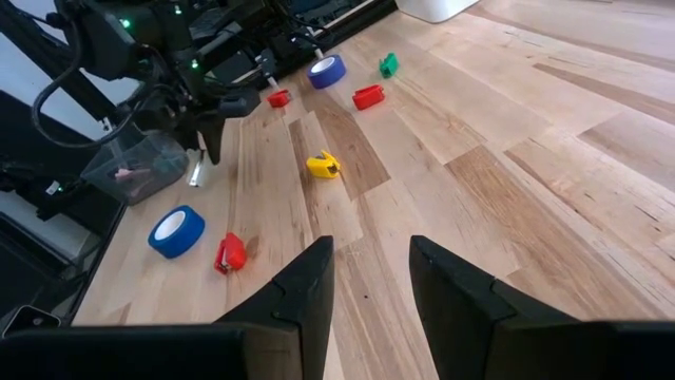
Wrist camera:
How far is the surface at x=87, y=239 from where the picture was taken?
The depth is 2951 millimeters.
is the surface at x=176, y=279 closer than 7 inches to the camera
no
